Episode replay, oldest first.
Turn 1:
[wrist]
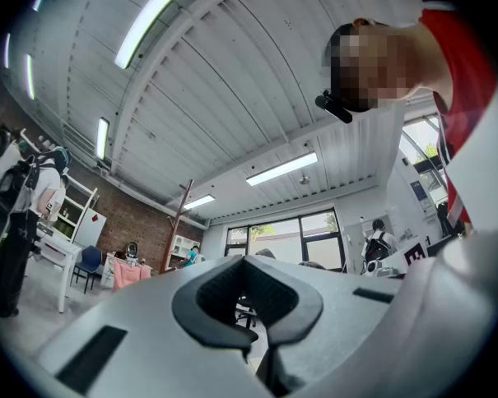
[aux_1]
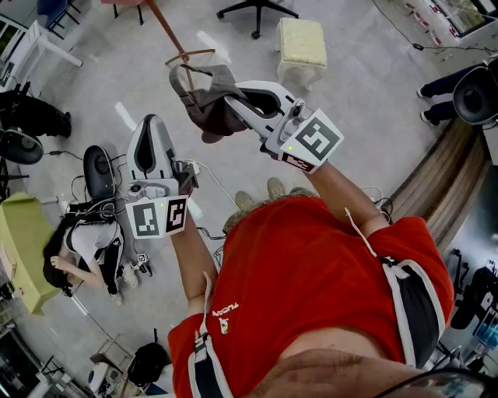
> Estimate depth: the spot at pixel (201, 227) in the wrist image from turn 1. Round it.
4.6 metres.
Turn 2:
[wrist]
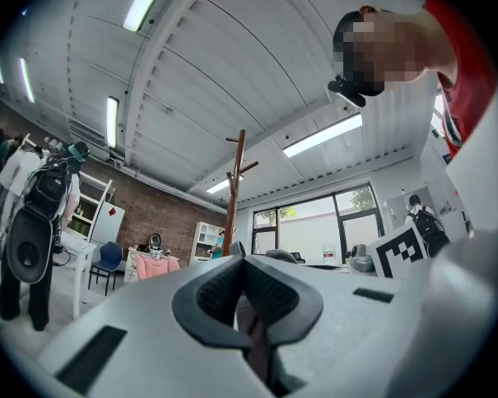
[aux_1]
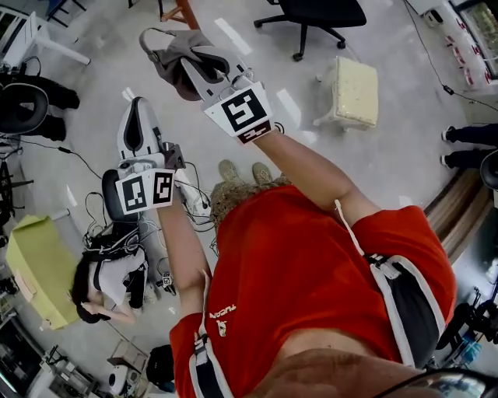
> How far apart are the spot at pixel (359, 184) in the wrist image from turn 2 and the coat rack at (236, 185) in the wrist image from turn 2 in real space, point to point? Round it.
3.5 metres.
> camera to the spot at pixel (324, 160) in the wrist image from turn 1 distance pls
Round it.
2.2 metres.
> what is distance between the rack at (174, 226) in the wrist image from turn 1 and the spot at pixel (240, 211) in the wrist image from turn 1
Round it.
3.4 metres.
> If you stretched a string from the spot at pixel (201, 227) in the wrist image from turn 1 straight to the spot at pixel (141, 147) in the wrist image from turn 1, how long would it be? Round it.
3.5 metres.
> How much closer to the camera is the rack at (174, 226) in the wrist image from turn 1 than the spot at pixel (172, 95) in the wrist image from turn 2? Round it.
0.6 metres.
